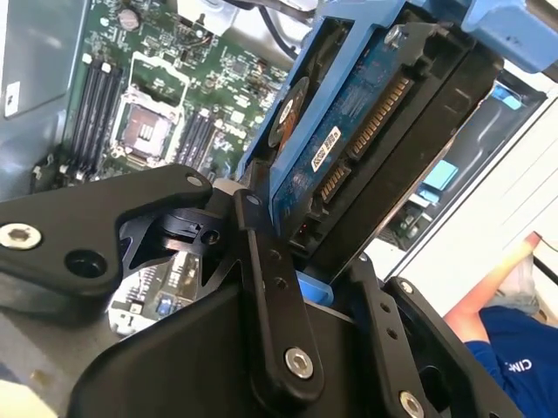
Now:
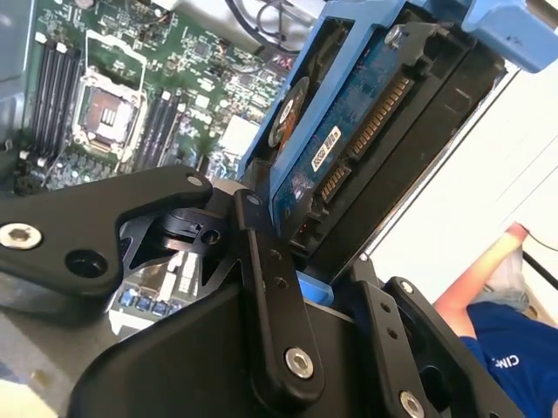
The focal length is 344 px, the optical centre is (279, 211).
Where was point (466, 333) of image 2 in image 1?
[478, 338]
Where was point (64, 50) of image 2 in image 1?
[108, 69]
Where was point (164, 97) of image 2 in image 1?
[201, 113]
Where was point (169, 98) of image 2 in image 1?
[206, 115]
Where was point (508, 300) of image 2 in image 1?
[519, 304]
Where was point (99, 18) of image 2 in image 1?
[143, 39]
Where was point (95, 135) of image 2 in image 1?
[132, 149]
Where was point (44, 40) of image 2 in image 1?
[89, 60]
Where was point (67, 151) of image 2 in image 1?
[104, 165]
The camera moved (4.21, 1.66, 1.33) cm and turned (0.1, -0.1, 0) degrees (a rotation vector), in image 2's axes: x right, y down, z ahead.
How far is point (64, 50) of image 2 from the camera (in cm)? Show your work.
In image 1: (108, 69)
Lens distortion: small
Corrected for the turn = (108, 69) rotated by (-0.1, 0.1, 0) degrees = (109, 70)
Parallax in x = 109 - 64 = 45 px
Pixels from centre = 109 - 279 = -170 px
Depth = (focal length * move right - pixels from centre * move ahead) / parallax = (344 * 4.21 - (-170) * 1.33) / 45 = (1448.24 - (-226.1)) / 45 = 1674.34 / 45 = 37.2 cm
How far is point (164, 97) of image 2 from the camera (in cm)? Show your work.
In image 1: (201, 113)
Lens distortion: small
Corrected for the turn = (201, 113) rotated by (-0.1, 0.1, 0) degrees = (202, 114)
Parallax in x = 202 - 164 = 38 px
Pixels from centre = 202 - 279 = -77 px
Depth = (focal length * move right - pixels from centre * move ahead) / parallax = (344 * 4.21 - (-77) * 1.33) / 38 = (1448.24 - (-102.41)) / 38 = 1550.65 / 38 = 40.8 cm
